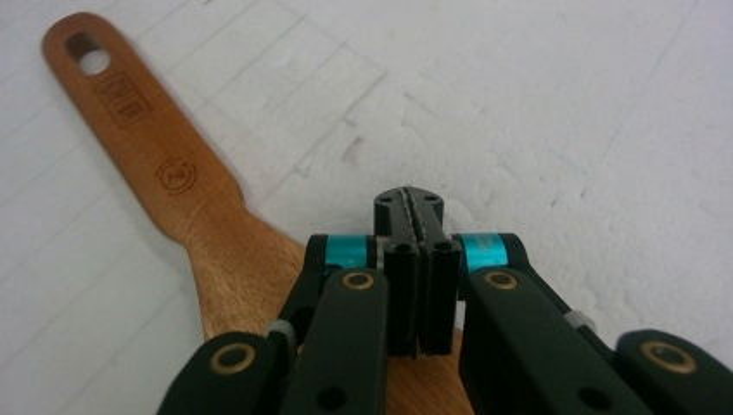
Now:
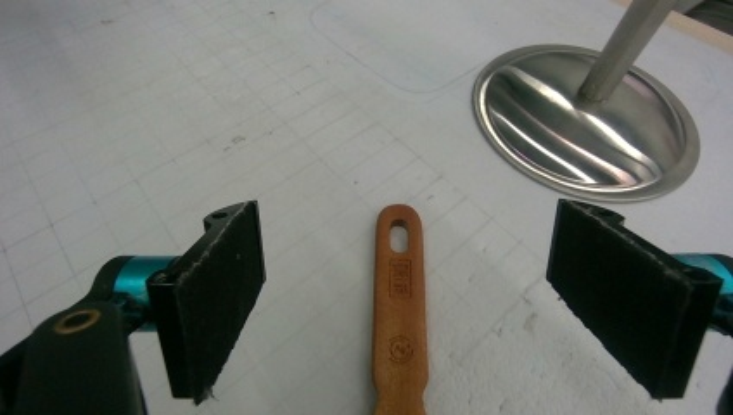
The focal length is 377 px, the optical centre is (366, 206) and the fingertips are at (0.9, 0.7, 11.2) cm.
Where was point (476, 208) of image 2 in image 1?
[280, 6]
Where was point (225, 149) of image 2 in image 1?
out of view
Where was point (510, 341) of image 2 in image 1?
[322, 181]
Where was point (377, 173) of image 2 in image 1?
out of view
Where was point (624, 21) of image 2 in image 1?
out of view
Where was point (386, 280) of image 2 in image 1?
[104, 114]
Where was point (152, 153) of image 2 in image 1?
out of view
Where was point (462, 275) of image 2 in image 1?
[253, 103]
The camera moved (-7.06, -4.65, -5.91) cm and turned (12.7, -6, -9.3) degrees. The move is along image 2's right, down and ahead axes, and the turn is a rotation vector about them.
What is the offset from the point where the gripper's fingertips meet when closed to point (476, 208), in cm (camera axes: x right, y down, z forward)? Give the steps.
Same point in image 1: (280, 6)
Lens distortion: small
Corrected for the turn = (280, 6) rotated by (-12.7, 6, 9.3) degrees = (350, 98)
Disparity in x = 350 - 476 = -126 px
Pixels from centre = 350 - 366 = -16 px
Depth = (focal length × move right - pixels from centre × move ahead) / disparity = (377 × (-7.06) - (-16) × (-5.91)) / (-126) = (-2661.62 - 94.56) / (-126) = -2756.18 / (-126) = 21.9 cm
Right of the camera = (x - centre x) × depth / focal length = (476 - 366) × 21.9 / 377 = 6.4 cm
Down from the camera = (y - centre y) × depth / focal length = (208 - 206) × 21.9 / 377 = 0.1 cm
Offset = (right, down, depth) - fingertips = (6.4, 0.1, 21.9) - (0.9, 0.7, 11.2) = (5.5, -0.6, 10.7) cm
Between the fingers? no
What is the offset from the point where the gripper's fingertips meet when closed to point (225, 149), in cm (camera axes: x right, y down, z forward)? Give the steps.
Same point in image 1: out of view, so can't triangulate
Depth by eye ≈ 23.9 cm
Right of the camera = (x - centre x) × depth / focal length = (225 - 366) × 23.9 / 377 = -8.9 cm
Down from the camera = (y - centre y) × depth / focal length = (149 - 206) × 23.9 / 377 = -3.6 cm
Offset = (right, down, depth) - fingertips = (-8.9, -3.6, 23.9) - (0.9, 0.7, 11.2) = (-9.8, -4.3, 12.7) cm
Between the fingers? no
